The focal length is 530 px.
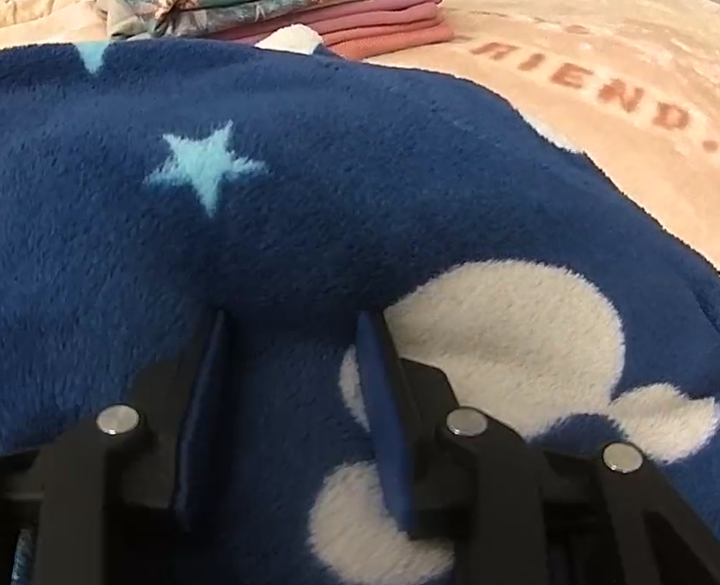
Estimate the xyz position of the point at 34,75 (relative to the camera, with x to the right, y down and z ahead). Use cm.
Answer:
(-10.2, -6.5, 13.2)

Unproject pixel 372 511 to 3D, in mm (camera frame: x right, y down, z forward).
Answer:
(3, 41, 93)

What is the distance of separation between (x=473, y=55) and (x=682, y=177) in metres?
0.155

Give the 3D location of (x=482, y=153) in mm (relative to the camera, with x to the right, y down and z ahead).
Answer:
(32, -34, 127)

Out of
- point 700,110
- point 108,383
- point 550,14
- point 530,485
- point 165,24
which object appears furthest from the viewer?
point 550,14

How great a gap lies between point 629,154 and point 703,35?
241mm

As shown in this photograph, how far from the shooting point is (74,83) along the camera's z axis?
135 mm

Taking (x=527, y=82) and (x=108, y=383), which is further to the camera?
(x=527, y=82)

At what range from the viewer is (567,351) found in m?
0.114

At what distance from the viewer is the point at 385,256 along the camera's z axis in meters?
0.117

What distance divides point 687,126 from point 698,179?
0.149 ft

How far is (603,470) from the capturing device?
0.241 feet

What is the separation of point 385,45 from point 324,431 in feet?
0.909

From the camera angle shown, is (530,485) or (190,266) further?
(190,266)

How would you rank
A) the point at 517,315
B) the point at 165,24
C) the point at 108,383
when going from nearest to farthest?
the point at 108,383
the point at 517,315
the point at 165,24

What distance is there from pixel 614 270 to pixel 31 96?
172 millimetres

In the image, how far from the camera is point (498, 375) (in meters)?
0.115

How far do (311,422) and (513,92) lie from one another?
0.252 m

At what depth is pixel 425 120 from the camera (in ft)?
0.432

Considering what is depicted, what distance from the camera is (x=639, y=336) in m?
0.114

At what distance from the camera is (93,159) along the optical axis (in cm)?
11.3

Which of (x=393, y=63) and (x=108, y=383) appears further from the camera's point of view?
(x=393, y=63)

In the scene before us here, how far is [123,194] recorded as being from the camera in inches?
4.37
